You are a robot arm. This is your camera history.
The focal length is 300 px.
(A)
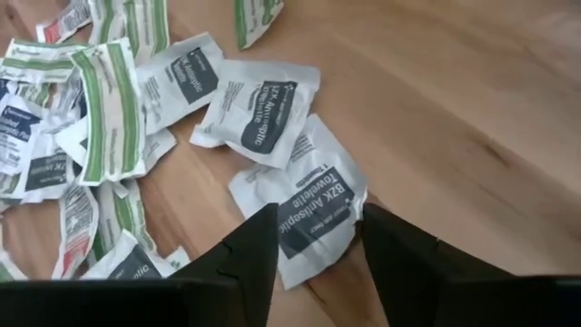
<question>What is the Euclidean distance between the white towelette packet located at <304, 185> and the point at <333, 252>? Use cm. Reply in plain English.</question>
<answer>The real-world distance between the white towelette packet located at <304, 185> and the point at <333, 252> is approximately 2.8 cm.</answer>
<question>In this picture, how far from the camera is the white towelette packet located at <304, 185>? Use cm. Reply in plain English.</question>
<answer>The camera is separated from the white towelette packet located at <304, 185> by 11.9 cm.</answer>
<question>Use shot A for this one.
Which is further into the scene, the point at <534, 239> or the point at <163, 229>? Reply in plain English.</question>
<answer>Seen from the camera, of the point at <534, 239> and the point at <163, 229> the further one is the point at <163, 229>.</answer>
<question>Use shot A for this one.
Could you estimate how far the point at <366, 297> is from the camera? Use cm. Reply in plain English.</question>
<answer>The range from the camera to the point at <366, 297> is 10.3 cm.</answer>
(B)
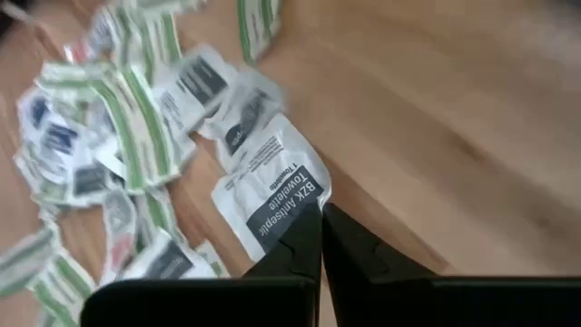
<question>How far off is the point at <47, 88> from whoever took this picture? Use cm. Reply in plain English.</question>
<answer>Judging by eye, the point at <47, 88> is 25.0 cm from the camera.</answer>
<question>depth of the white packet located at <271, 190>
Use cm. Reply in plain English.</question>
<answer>The picture puts the white packet located at <271, 190> at a depth of 12.6 cm.</answer>
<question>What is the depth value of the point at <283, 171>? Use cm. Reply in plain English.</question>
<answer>In this image, the depth of the point at <283, 171> is roughly 12.5 cm.</answer>
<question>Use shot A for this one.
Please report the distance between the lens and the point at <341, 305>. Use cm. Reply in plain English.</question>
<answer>Seen from the camera, the point at <341, 305> lies at a depth of 10.5 cm.</answer>
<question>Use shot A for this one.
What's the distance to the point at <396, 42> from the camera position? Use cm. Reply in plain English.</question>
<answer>Measured from the camera, the point at <396, 42> is 12.8 cm away.</answer>
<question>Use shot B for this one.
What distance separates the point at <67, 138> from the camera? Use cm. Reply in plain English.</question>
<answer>The camera depth at the point at <67, 138> is 22.0 cm.</answer>
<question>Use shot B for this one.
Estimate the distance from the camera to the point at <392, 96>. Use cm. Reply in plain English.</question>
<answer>From the lens, the point at <392, 96> is about 13.4 cm away.</answer>
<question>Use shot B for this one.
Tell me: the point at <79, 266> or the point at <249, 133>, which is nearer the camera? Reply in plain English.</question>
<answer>Out of the point at <79, 266> and the point at <249, 133>, closest to the camera is the point at <249, 133>.</answer>
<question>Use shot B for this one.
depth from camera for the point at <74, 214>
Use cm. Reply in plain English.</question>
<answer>The camera's distance to the point at <74, 214> comes out to 20.5 cm.</answer>
